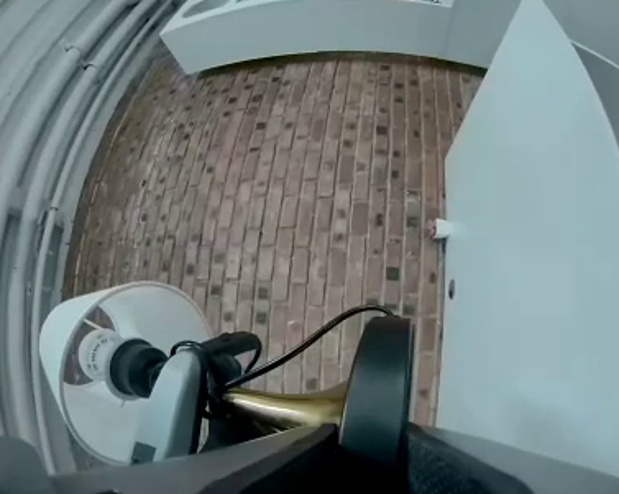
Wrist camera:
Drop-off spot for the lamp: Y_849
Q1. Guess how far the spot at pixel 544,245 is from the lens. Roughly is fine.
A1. 258 millimetres

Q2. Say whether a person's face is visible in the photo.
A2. No, it isn't.

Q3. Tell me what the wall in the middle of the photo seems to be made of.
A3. It seems to be made of bricks.

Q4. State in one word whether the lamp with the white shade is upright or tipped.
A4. Tipped

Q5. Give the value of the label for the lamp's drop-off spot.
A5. The lamp's drop-off spot is labelled Y_849.

